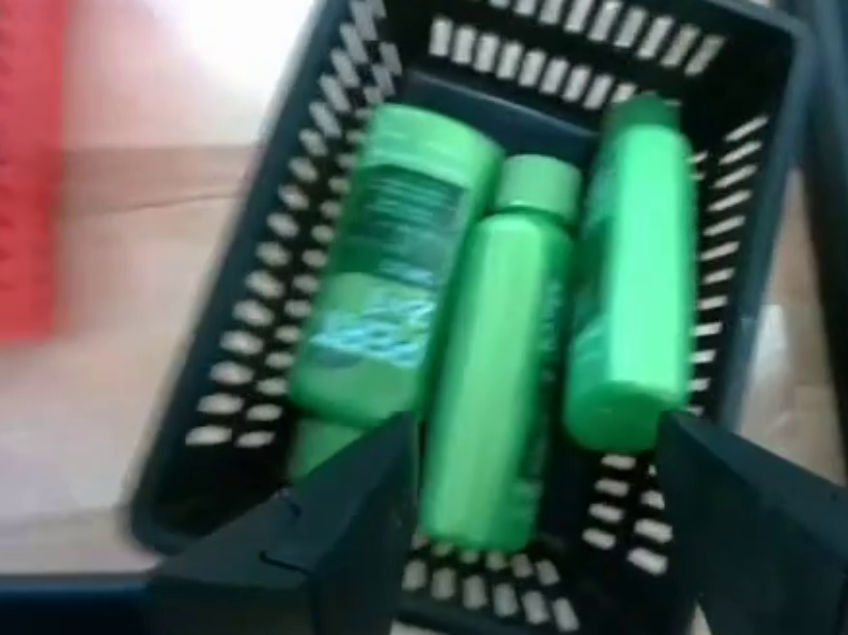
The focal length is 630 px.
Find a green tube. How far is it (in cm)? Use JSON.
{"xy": [487, 439], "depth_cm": 14.6}
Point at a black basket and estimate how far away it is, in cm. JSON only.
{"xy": [518, 62], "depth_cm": 17.7}
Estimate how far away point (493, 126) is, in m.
0.189
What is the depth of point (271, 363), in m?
0.149
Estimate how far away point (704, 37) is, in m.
0.156
